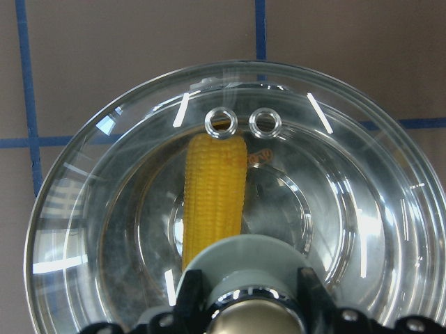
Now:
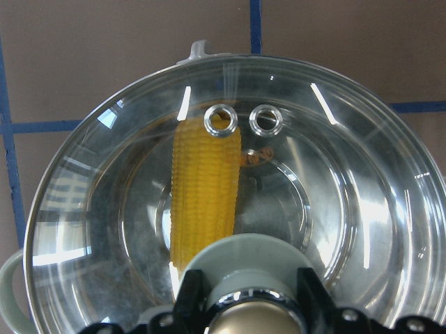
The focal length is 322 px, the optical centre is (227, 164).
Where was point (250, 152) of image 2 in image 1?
[256, 165]
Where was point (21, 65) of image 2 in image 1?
[49, 84]
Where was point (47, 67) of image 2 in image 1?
[71, 87]
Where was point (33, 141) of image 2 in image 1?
[56, 154]
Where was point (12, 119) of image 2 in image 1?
[38, 133]
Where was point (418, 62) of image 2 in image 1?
[412, 82]
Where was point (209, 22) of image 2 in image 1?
[219, 46]
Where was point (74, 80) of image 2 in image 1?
[95, 98]
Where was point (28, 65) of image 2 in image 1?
[54, 84]
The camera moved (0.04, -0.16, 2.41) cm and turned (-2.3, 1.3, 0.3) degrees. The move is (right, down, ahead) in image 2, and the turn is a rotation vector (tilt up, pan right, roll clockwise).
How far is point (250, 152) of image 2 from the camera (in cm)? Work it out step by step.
Same point in image 1: (256, 165)
Lens distortion: small
Without the rotation = (256, 165) rotated by (2.3, -1.3, -0.3) degrees = (249, 152)
Parallax in x = 249 - 250 = -1 px, too small to triangulate
Depth ≈ 26.3 cm
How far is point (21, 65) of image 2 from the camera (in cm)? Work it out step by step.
Same point in image 1: (49, 84)
Lens distortion: small
Without the rotation = (49, 84) rotated by (2.3, -1.3, -0.3) degrees = (37, 70)
Parallax in x = 37 - 21 = 16 px
Pixels from centre = 37 - 227 = -190 px
Depth = (focal length × move right - pixels from centre × move ahead) / parallax = (322 × 0.04 - (-190) × 2.41) / 16 = (12.88 - (-457.9)) / 16 = 470.78 / 16 = 29.4 cm
